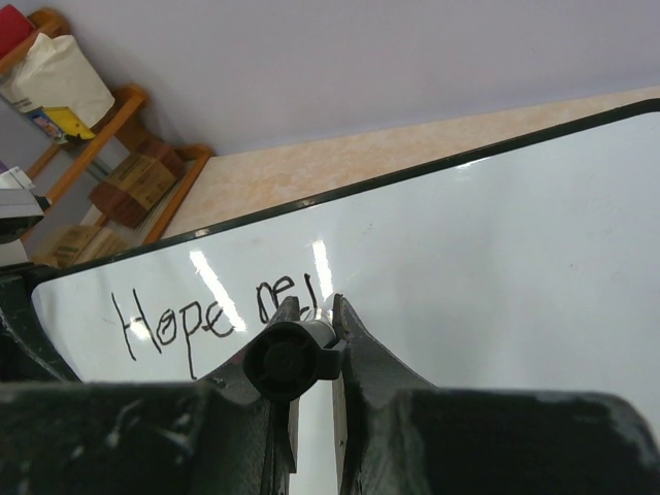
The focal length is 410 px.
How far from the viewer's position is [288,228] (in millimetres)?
225

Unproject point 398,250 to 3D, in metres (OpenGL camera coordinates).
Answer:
(0.034, 0.000, -0.203)

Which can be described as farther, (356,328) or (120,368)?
(120,368)

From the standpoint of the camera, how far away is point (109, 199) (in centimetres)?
68.1

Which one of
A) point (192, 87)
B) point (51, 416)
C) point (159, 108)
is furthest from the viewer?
point (159, 108)

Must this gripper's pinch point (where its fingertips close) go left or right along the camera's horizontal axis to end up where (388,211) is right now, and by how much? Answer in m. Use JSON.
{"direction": "right", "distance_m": 0.034}

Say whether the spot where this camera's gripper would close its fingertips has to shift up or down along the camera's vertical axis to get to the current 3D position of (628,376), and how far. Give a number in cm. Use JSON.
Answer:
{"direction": "down", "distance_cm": 3.3}

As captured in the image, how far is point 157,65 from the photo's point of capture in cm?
62.9

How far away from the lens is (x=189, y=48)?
59.0 centimetres

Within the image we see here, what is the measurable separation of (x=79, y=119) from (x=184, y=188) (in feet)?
0.607

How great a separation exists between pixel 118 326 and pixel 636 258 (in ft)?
0.947

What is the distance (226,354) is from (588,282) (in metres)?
0.194

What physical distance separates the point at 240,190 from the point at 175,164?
0.160m

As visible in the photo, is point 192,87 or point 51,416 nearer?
point 51,416

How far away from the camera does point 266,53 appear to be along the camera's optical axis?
0.563m

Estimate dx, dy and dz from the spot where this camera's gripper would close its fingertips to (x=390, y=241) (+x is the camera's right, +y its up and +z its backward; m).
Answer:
(0.034, 0.025, -0.057)

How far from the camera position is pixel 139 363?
10.28 inches

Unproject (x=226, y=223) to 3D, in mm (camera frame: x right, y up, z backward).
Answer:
(-67, 18, -261)

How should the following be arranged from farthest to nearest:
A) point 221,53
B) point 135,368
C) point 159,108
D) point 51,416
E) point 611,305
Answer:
point 159,108 > point 221,53 > point 135,368 > point 611,305 > point 51,416

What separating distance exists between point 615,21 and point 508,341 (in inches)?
17.26

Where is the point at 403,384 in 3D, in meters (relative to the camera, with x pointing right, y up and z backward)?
(0.014, -0.025, -0.076)

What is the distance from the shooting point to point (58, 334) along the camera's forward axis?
27.5 centimetres

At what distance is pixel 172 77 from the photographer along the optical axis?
2.111 feet

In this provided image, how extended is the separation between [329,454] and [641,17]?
523 mm

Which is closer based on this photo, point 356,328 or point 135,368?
point 356,328

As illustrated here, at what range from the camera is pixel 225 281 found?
23.9cm

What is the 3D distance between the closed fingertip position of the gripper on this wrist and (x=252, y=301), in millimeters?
95
